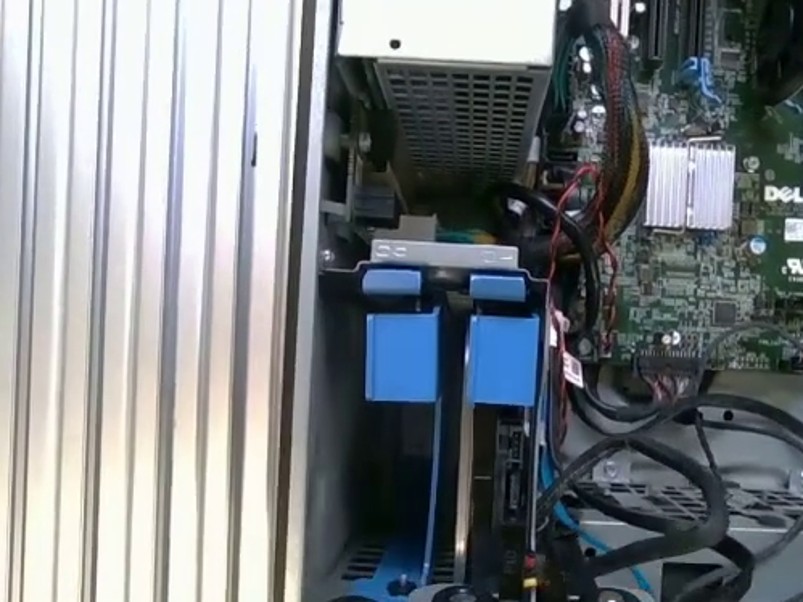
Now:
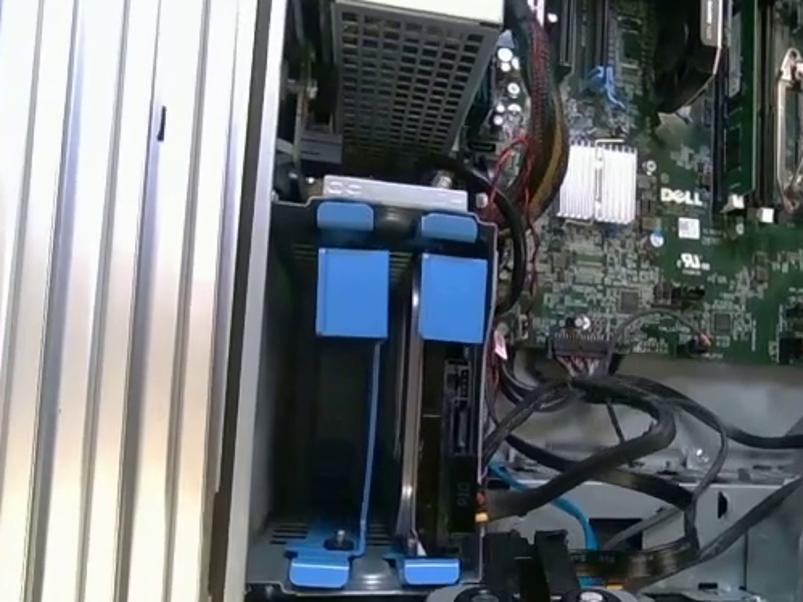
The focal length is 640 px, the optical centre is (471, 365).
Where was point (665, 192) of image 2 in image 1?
[769, 191]
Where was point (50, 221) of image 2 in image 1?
[157, 253]
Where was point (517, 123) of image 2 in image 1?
[601, 125]
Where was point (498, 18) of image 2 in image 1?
[546, 58]
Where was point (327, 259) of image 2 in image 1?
[375, 326]
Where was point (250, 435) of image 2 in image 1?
[302, 503]
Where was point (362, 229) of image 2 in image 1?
[409, 293]
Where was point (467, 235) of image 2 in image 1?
[516, 295]
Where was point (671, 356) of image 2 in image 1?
[773, 372]
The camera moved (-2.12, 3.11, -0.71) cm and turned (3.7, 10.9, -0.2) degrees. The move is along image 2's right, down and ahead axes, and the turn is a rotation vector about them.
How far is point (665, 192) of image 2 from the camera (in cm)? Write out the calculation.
Same point in image 1: (769, 191)
Lens distortion: small
Corrected for the turn = (769, 191) rotated by (-3.7, -10.9, 0.2) degrees = (629, 245)
Parallax in y = 245 - 192 = 53 px
Pixels from centre = 245 - 365 = -120 px
Depth = (focal length * move down - pixels from centre * move ahead) / parallax = (640 * 3.11 - (-120) * (-0.71)) / 53 = (1990.4 - 85.2) / 53 = 1905.2 / 53 = 35.9 cm
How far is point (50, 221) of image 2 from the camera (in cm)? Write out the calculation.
Same point in image 1: (157, 253)
Lens distortion: small
Corrected for the turn = (157, 253) rotated by (-3.7, -10.9, 0.2) degrees = (-7, 283)
Parallax in y = 283 - 221 = 62 px
Pixels from centre = 283 - 365 = -82 px
Depth = (focal length * move down - pixels from centre * move ahead) / parallax = (640 * 3.11 - (-82) * (-0.71)) / 62 = (1990.4 - 58.22) / 62 = 1932.18 / 62 = 31.2 cm
